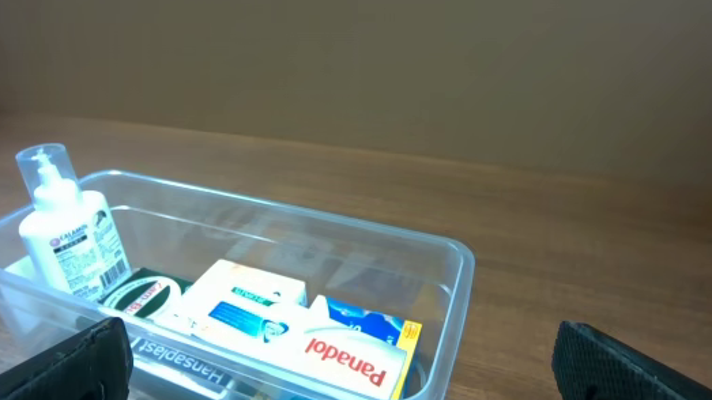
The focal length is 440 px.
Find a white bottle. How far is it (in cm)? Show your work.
Location: (68, 234)
Edge pixels: (30, 147), (99, 296)
Apparent size = sqrt((99 - 30)^2 + (296 - 147)^2) = 164 px
Physical size ≈ 11.9 cm
Depth = focal length * physical size / apparent size = 440 * 11.9 / 164 = 31.9 cm
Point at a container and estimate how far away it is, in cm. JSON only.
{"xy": [392, 270], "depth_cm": 31.3}
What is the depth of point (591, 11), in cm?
48.8
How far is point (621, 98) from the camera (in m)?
0.52
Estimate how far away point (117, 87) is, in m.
0.74
